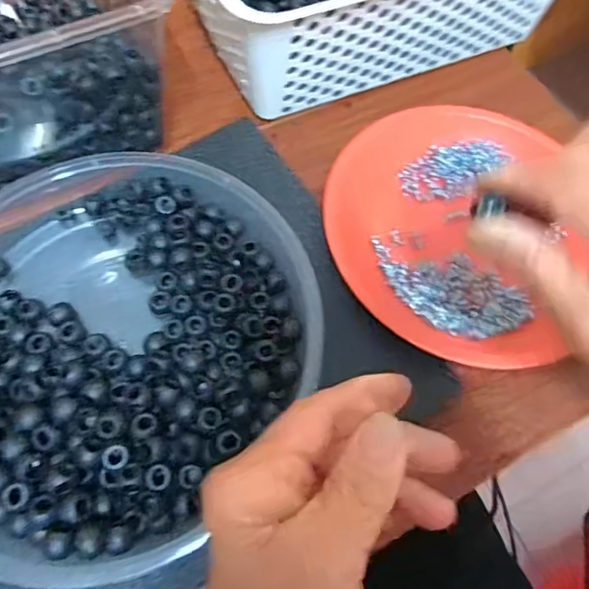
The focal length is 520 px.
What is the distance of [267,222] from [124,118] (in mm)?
122

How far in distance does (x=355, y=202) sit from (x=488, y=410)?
0.156m

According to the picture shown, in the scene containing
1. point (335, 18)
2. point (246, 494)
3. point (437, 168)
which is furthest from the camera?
point (437, 168)

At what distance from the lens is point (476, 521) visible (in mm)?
455

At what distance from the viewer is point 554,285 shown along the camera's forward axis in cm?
21.1

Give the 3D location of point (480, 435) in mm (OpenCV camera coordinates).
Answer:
(112, 82, 332)

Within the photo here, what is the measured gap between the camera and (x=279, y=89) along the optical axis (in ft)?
1.208

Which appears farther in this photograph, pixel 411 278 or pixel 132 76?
pixel 411 278

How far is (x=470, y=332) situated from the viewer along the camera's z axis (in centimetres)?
33.2

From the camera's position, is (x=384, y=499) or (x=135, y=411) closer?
(x=384, y=499)

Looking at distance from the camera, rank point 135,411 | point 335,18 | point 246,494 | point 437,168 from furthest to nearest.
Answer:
point 437,168 > point 335,18 > point 135,411 > point 246,494

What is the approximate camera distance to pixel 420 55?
0.407 metres

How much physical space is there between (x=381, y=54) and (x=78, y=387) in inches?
12.25

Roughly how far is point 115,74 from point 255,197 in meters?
0.113

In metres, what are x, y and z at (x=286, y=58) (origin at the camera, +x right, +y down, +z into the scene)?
(-0.005, -0.162, 0.337)

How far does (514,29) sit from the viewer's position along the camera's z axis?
16.77 inches

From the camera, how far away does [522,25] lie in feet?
1.396

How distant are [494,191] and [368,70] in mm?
217

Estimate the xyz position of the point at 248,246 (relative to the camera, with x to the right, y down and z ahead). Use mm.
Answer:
(-31, -33, 341)

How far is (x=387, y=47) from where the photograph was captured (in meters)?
0.374

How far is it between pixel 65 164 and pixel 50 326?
0.106 meters

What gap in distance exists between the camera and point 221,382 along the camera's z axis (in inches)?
11.54

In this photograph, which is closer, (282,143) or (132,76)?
(132,76)
